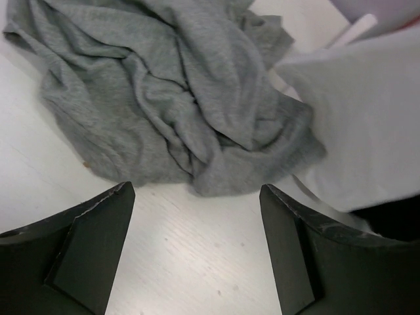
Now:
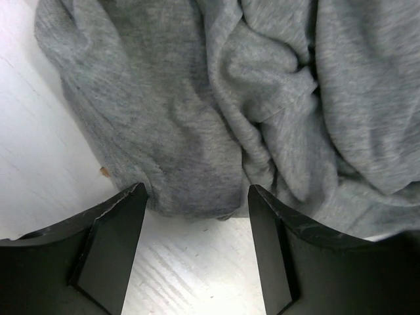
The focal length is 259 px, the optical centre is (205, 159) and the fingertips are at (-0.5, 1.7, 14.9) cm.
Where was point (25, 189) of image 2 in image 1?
[38, 180]
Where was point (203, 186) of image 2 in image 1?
[147, 159]
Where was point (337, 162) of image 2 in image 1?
[218, 136]
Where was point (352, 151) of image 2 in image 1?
[217, 124]
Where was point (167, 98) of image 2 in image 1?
[116, 118]
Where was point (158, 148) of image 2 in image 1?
[113, 139]
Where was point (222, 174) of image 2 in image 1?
[156, 153]
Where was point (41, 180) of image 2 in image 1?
[47, 173]
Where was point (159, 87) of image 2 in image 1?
[112, 111]
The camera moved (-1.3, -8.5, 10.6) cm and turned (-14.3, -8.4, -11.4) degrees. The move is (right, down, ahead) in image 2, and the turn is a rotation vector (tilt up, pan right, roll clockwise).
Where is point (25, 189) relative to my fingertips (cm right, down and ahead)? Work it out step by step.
Same point in image 1: (38, 180)
Lens distortion: small
Without the rotation = (38, 180) rotated by (14.3, 8.4, 11.4) degrees = (89, 88)
Shift in y = 88 - 189 = -101 px
Pixels from centre = 88 - 159 = -71 px
Depth = (focal length * move down - pixels from centre * move ahead) / shift = (259 * (-8.5) - (-71) * 10.6) / (-101) = (-2201.5 - (-752.6)) / (-101) = -1448.9 / (-101) = 14.3 cm
Right of the camera: about -10.1 cm
Down from the camera: about 1.7 cm
Offset = (right, down, depth) - fingertips = (-10.1, 1.7, 14.3) - (-0.5, 1.7, 14.9) = (-9.6, 0.0, -0.6) cm
Between the fingers? no
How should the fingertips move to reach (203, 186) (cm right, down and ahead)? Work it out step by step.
Same point in image 1: (147, 159)
Lens distortion: small
Without the rotation = (147, 159) rotated by (14.3, 8.4, 11.4) degrees = (192, 86)
Shift in y = 86 - 186 = -100 px
Pixels from centre = 86 - 159 = -73 px
Depth = (focal length * move down - pixels from centre * move ahead) / shift = (259 * (-8.5) - (-73) * 10.6) / (-100) = (-2201.5 - (-773.8)) / (-100) = -1427.7 / (-100) = 14.3 cm
Right of the camera = (x - centre x) * depth / focal length = (203 - 205) * 14.3 / 259 = -0.1 cm
Down from the camera = (y - centre y) * depth / focal length = (186 - 159) * 14.3 / 259 = 1.5 cm
Offset = (right, down, depth) - fingertips = (-0.1, 1.5, 14.3) - (-0.5, 1.7, 14.9) = (0.4, -0.2, -0.6) cm
Between the fingers? yes
